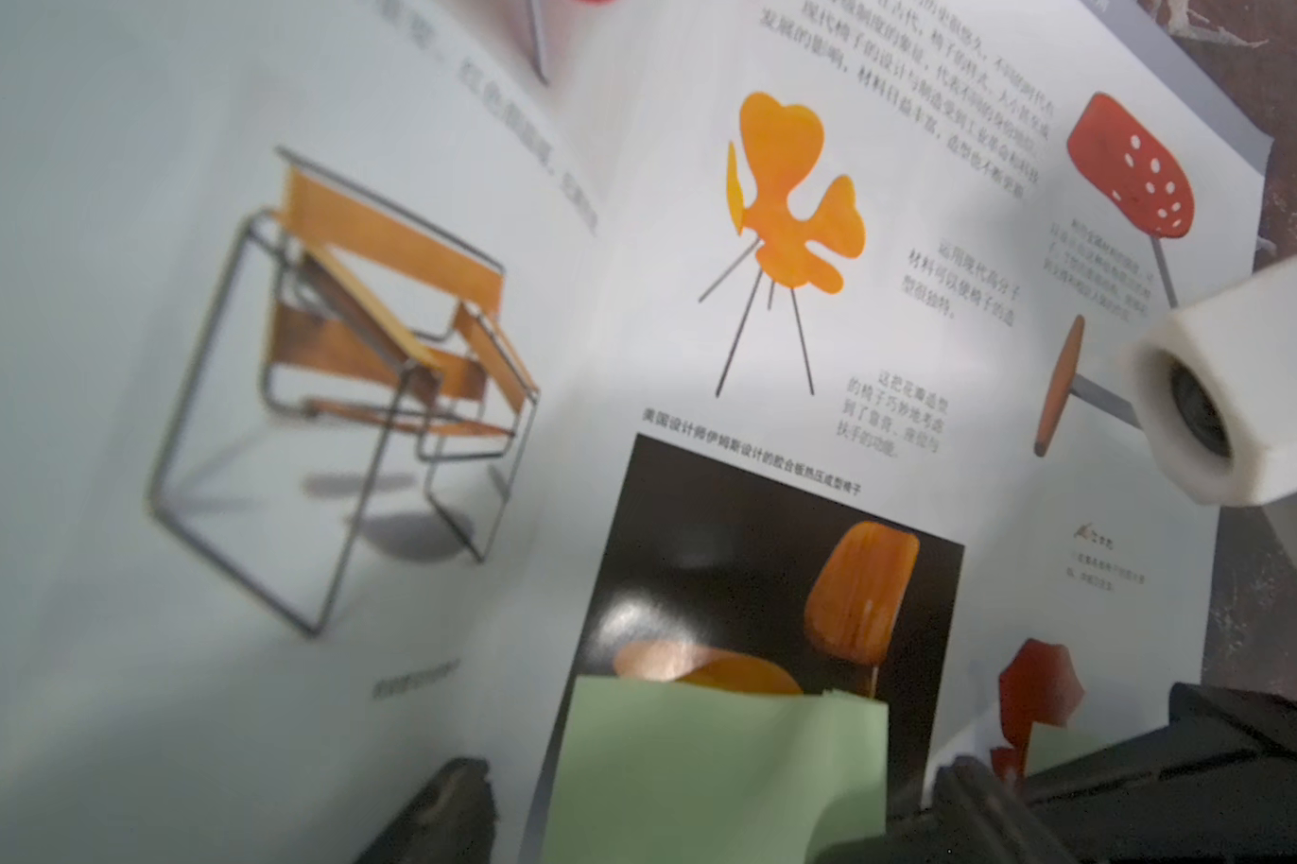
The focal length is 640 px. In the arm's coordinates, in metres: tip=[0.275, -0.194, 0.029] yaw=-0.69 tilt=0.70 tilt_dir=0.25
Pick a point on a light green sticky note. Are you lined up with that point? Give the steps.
Light green sticky note: at (708, 840)
Where the gripper would land, going straight down: (673, 744)
Offset right in the picture ≈ 0.006 m
Offset up in the picture ≈ -0.016 m
Picture right, in the arm's axes = (cos(yaw), sin(yaw)) = (cos(-0.69), sin(-0.69)) = (0.771, -0.637)
Picture up, in the arm's axes = (-sin(yaw), cos(yaw)) = (0.637, 0.771)
Move = offset right · picture right + offset up · picture up = 0.006 · (0.771, -0.637) + (-0.016) · (0.637, 0.771) = (-0.006, -0.016) m
New position = tip + move = (0.275, -0.194) + (-0.006, -0.016) = (0.269, -0.210) m
Distance to move = √((-0.006)² + (-0.016)²) = 0.017 m
Lined up (within 0.02 m)? 0.017 < 0.02, so yes
